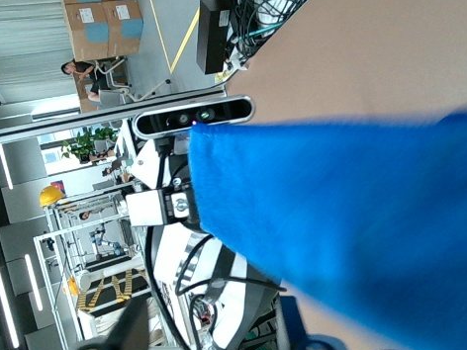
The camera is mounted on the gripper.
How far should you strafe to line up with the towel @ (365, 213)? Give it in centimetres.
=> right: 6.3 centimetres
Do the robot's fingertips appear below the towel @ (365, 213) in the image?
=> yes
